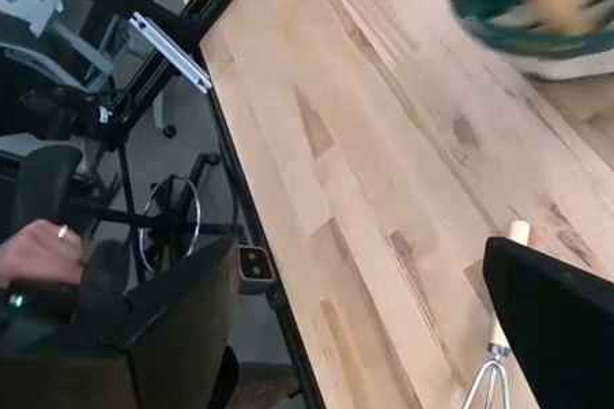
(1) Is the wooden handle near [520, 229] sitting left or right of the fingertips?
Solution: right
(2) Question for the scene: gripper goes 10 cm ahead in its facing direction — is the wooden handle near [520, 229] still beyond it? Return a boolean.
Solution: True
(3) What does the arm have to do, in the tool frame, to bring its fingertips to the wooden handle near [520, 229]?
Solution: Right by 13.3 cm, down by 9.6 cm, forward by 20.0 cm
